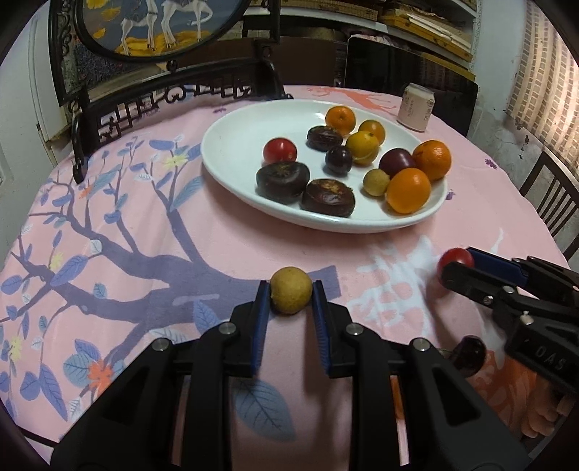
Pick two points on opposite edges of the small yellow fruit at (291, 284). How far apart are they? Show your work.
Physical size ~ 2.8 cm
Endpoints: (291, 266), (291, 315)
Apparent size = 315 - 266 = 49 px
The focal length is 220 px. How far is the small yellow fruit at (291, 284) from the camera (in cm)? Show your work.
Depth = focal length * physical size / apparent size = 220 * 2.8 / 49 = 12.6 cm
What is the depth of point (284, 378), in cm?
10.0
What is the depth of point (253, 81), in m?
0.358
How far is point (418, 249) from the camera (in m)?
0.162
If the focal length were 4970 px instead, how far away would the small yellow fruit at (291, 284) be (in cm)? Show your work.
Depth = focal length * physical size / apparent size = 4970 * 2.8 / 49 = 284.0 cm
